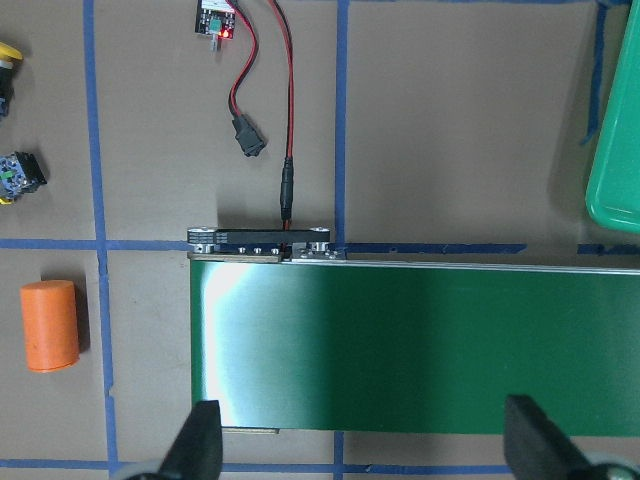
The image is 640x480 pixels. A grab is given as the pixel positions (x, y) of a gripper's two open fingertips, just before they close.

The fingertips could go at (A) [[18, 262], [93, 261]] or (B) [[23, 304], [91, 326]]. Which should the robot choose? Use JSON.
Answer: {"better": "B", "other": "misses"}

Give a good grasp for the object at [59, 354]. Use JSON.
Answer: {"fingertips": [[16, 316], [100, 315]]}

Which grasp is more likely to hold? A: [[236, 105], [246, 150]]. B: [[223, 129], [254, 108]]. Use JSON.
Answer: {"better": "B", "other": "finger_hits_object"}

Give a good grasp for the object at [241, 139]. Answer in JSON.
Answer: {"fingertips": [[230, 148], [264, 123]]}

